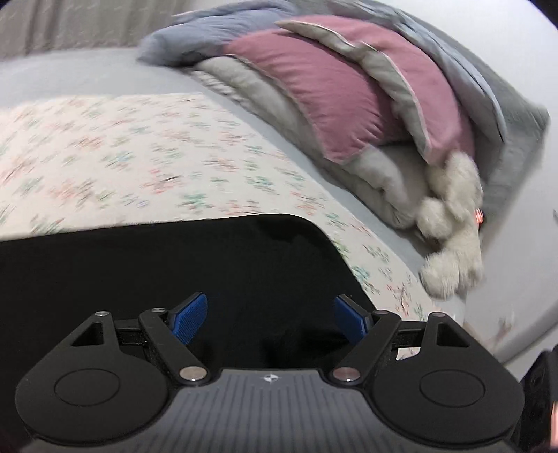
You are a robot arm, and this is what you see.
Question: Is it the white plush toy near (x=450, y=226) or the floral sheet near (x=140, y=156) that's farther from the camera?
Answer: the white plush toy

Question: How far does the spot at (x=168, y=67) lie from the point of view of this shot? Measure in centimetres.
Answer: around 71.4 centimeters

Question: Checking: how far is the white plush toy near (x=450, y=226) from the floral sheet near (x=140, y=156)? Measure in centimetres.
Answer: around 50.3 centimeters

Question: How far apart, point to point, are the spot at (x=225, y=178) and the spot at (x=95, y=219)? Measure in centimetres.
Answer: around 17.8 centimeters

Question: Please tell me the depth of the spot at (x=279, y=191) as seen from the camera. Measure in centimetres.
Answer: around 36.4 centimeters

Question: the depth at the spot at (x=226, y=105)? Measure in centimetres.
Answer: around 56.6 centimeters

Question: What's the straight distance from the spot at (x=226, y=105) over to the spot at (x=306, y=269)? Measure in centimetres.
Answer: around 49.0 centimeters

